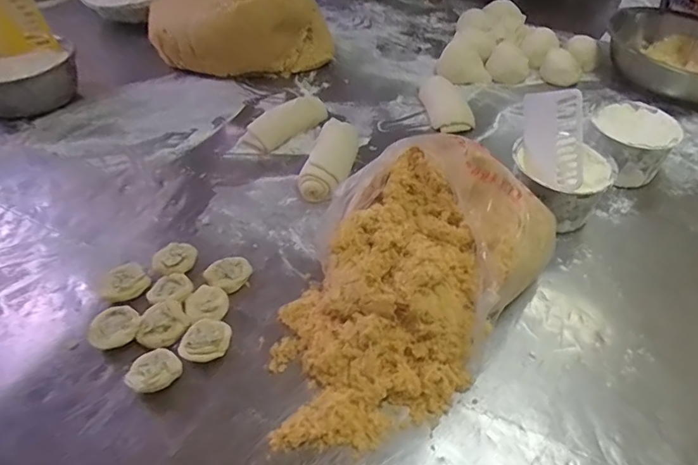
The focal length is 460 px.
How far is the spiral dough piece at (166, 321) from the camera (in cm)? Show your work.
Edges: (139, 324), (190, 324)
Physical size ≈ 5.9 cm
Size in pixels = 190 - 139 = 51 px
Depth = focal length × physical size / size in pixels = 460 × 5.9 / 51 = 53.2 cm
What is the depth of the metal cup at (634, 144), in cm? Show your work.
Edges: (584, 136), (684, 136)
Physical size ≈ 17.3 cm
Size in pixels = 684 - 584 = 100 px
Depth = focal length × physical size / size in pixels = 460 × 17.3 / 100 = 79.6 cm
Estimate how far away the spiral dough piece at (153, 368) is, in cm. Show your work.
Edges: (131, 389), (173, 352)
Physical size ≈ 6.0 cm
Size in pixels = √((173 - 131)² + (389 - 352)²) = 56 px
Depth = focal length × physical size / size in pixels = 460 × 6.0 / 56 = 49.3 cm
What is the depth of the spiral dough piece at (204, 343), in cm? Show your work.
Edges: (180, 341), (230, 341)
Physical size ≈ 5.8 cm
Size in pixels = 230 - 180 = 50 px
Depth = focal length × physical size / size in pixels = 460 × 5.8 / 50 = 53.4 cm
